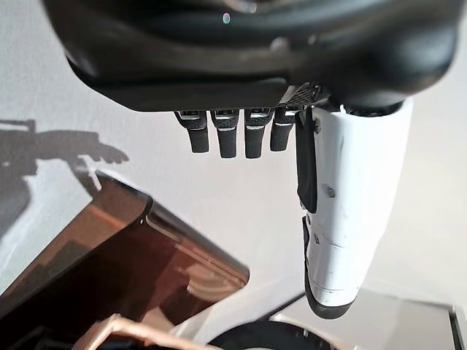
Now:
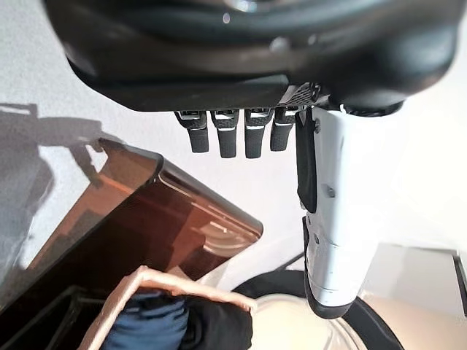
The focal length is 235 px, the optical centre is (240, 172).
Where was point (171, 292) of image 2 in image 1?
[143, 342]
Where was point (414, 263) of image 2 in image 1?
[409, 318]
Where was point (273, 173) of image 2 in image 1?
[266, 211]
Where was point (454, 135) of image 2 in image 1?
[444, 187]
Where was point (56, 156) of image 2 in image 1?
[49, 184]
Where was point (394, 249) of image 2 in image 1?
[388, 300]
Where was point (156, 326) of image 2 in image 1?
out of view
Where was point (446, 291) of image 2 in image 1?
out of view
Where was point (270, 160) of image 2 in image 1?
[264, 198]
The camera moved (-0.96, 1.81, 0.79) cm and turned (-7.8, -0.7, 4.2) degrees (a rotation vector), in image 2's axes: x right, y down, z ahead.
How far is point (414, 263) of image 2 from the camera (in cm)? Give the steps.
Match in image 1: (409, 318)
Lens distortion: small
With the camera's turn undone = (409, 318) rotated by (7.8, 0.7, -4.2) degrees = (410, 266)
Parallax in x = 410 - 414 = -4 px, too small to triangulate
Estimated depth: about 109.3 cm
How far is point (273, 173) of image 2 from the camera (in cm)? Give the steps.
Match in image 1: (266, 211)
Lens distortion: small
With the camera's turn undone = (266, 211) rotated by (7.8, 0.7, -4.2) degrees = (270, 177)
Parallax in y = 177 - 173 = 4 px, too small to triangulate
Estimated depth: about 105.6 cm
